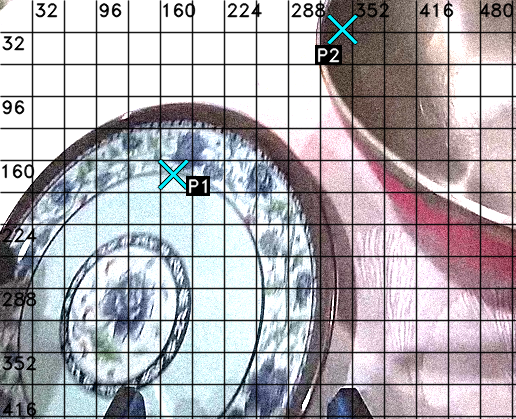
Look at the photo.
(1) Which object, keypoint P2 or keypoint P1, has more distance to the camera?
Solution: keypoint P1
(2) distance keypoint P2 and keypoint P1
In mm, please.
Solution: 91
